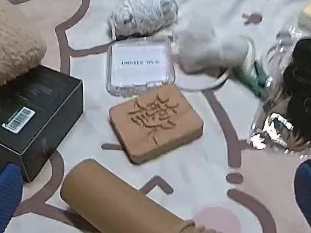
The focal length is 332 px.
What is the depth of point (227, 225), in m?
0.235
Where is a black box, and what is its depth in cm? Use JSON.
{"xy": [19, 115], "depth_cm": 26.1}
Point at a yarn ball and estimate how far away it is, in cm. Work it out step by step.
Pixel: (143, 15)
Edge pixels: (108, 20), (178, 9)
Size in pixels = √((178 − 108)² + (20 − 9)²) = 71 px
True size ≈ 8.5 cm
Depth = focal length × true size / size in pixels = 332 × 8.5 / 71 = 39.7 cm
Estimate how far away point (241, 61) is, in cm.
34.6
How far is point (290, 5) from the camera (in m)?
0.412
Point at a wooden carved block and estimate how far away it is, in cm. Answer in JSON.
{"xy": [156, 120], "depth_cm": 30.5}
